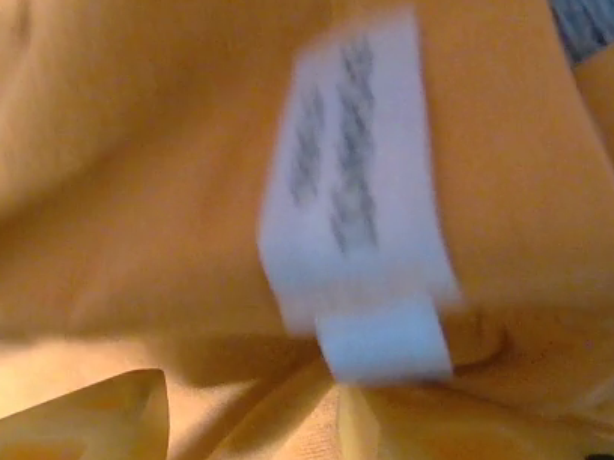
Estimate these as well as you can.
<question>Alignment to the white neck label, two components please: lateral and vertical. I need it in inches. Roughly is fine.</question>
<answer>0 in to the right / 2 in up</answer>
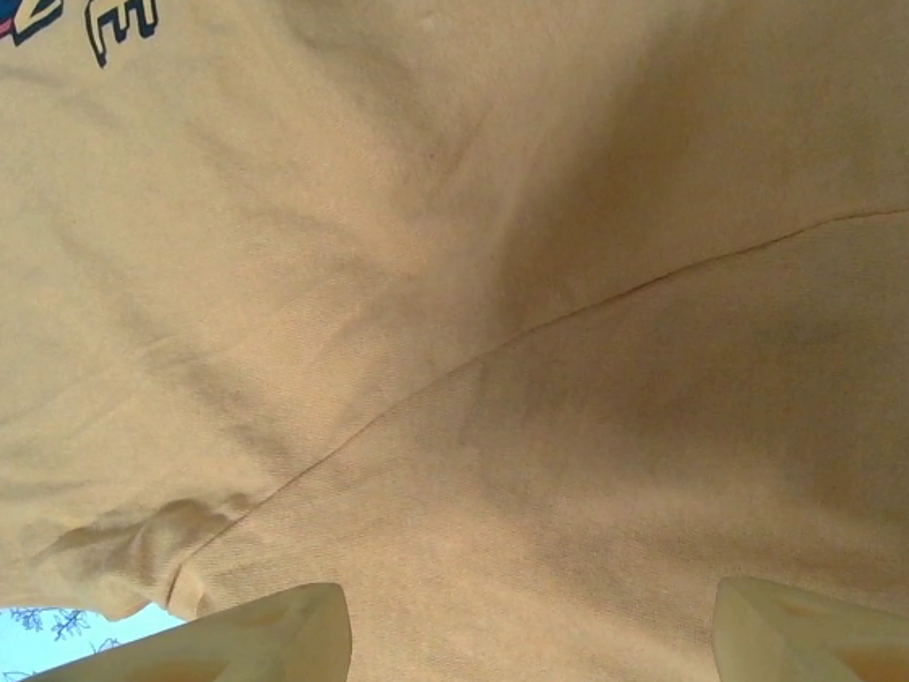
<question>Alignment to the t-shirt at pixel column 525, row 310, two components please: lateral and vertical. I need it in inches. Roughly is fine.</question>
<answer>0 in to the left / 1 in up</answer>
